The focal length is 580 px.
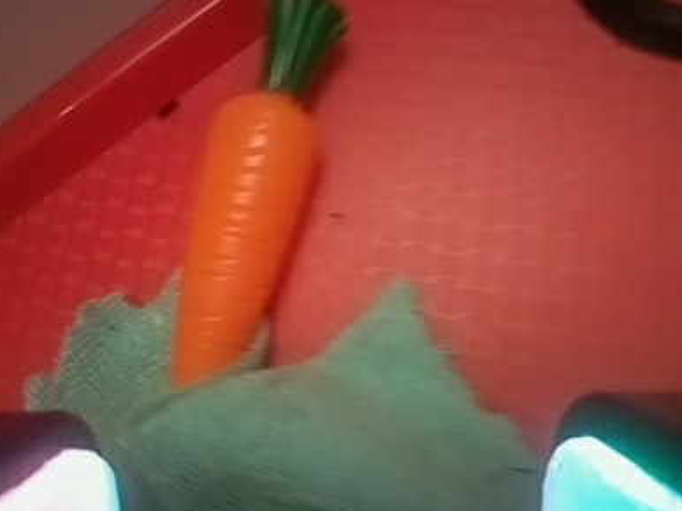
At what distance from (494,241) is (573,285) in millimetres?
23

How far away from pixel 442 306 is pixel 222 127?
2.84 inches

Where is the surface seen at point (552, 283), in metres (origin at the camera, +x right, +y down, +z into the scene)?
(0.054, 0.007, 0.150)

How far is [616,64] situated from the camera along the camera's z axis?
158 millimetres

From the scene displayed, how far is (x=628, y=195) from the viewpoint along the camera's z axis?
0.152 m

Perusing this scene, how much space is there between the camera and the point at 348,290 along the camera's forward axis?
0.510 ft

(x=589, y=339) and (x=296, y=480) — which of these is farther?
(x=589, y=339)

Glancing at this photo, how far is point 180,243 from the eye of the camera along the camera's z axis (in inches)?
6.44

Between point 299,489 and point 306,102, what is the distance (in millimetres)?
103

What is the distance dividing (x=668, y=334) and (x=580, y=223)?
0.035 meters

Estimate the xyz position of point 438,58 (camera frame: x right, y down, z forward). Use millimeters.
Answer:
(28, -56, 164)

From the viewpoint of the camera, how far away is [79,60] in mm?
162

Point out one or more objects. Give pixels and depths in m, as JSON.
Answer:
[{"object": "orange plastic carrot", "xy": [245, 225], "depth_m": 0.138}]

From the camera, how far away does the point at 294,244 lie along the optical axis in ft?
0.523

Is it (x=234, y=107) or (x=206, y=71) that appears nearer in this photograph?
(x=234, y=107)

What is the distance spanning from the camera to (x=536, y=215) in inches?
6.06

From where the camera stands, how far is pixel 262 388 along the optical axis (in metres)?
0.128
